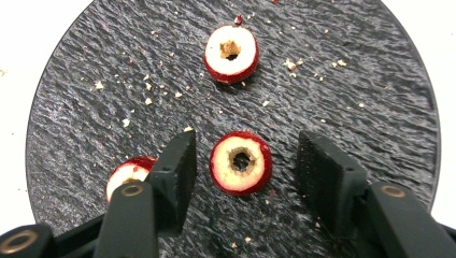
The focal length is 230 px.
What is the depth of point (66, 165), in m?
0.132
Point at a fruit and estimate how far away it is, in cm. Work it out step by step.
Location: (240, 147)
Edge pixels: (240, 131), (240, 195)
Span in the image = 195 - 131 = 64 px
True span ~ 2.9 cm
Distance = focal length * true span / span in the image = 230 * 2.9 / 64 = 10.4 cm
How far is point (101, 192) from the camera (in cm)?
13.1
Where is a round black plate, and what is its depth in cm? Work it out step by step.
Location: (368, 106)
Edge pixels: (29, 128), (438, 128)
Span in the image = 438 - 29 = 409 px
True span ~ 20.9 cm
Distance = focal length * true span / span in the image = 230 * 20.9 / 409 = 11.8 cm
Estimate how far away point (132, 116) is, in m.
0.139
